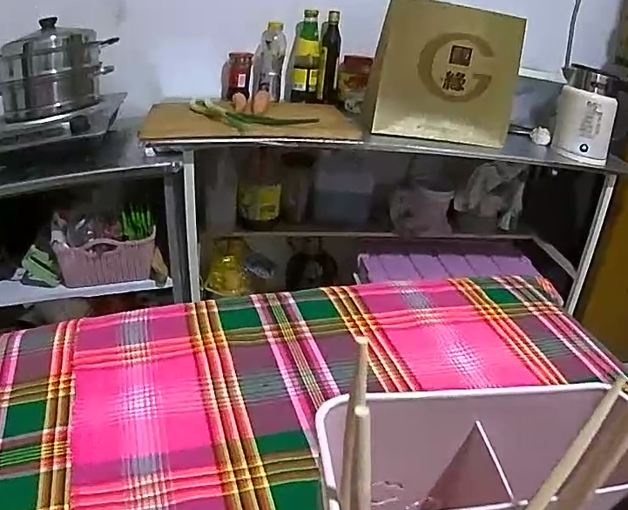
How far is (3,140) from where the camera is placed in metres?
0.93

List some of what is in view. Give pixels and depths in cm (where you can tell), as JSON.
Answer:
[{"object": "stacked steel steamer pot", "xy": [49, 71], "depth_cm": 98.5}, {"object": "light wooden chopstick", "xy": [358, 479]}, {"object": "white electric kettle", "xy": [591, 120], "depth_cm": 110.4}, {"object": "cutting board", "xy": [331, 130], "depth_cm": 105.4}, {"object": "pink-and-green plaid tablecloth", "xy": [9, 495], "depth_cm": 29.1}, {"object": "gold box", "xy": [449, 76], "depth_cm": 102.9}]

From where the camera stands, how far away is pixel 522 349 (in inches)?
18.52

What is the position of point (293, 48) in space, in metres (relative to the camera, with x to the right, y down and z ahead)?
(-0.061, -0.558, 1.358)

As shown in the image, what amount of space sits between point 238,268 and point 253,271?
0.235 ft

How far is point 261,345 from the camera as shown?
455 millimetres

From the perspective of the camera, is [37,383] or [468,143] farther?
[468,143]

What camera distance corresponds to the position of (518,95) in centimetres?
130.8

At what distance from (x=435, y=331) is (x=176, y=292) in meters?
0.75

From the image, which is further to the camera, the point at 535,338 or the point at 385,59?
the point at 385,59

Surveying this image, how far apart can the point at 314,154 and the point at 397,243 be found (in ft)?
1.14

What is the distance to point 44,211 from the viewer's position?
113.7cm

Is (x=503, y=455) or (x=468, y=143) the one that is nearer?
(x=503, y=455)

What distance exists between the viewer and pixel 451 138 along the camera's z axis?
1105mm

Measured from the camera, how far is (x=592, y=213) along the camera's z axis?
1.26m

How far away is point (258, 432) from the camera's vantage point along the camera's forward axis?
14.19 inches

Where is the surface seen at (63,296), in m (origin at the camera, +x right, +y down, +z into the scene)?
(-0.537, 0.062, 1.064)

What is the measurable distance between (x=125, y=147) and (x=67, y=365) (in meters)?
0.74
